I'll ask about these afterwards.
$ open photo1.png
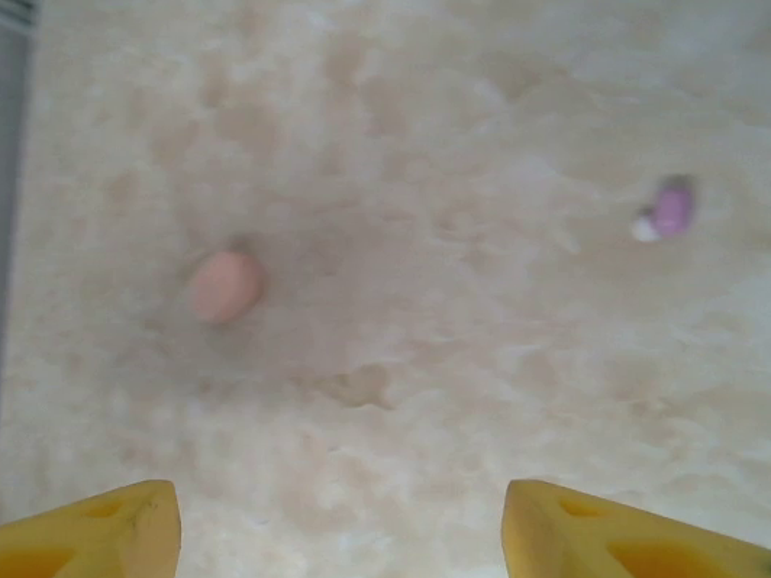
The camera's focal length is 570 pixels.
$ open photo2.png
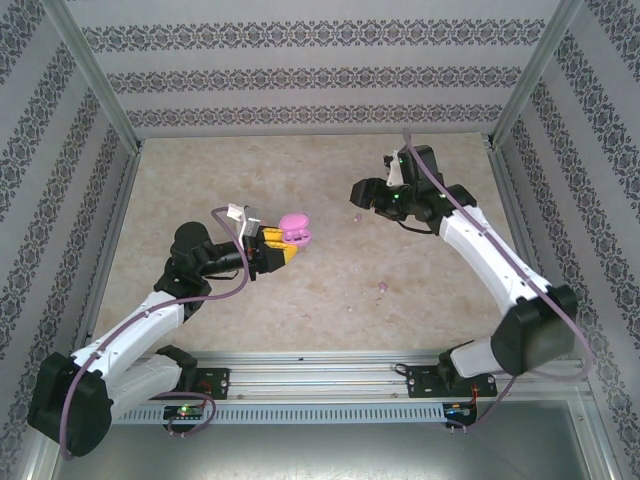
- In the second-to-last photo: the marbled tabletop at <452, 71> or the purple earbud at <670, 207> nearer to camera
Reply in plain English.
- The purple earbud, by the look of it.
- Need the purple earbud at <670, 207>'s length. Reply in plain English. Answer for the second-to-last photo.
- It measures roughly 31 millimeters.
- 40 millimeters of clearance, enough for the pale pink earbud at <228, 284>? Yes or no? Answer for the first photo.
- no
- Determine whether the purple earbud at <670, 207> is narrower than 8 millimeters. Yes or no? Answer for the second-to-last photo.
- no
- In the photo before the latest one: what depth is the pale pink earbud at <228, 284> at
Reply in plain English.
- The pale pink earbud at <228, 284> sits about 397 millimeters away.
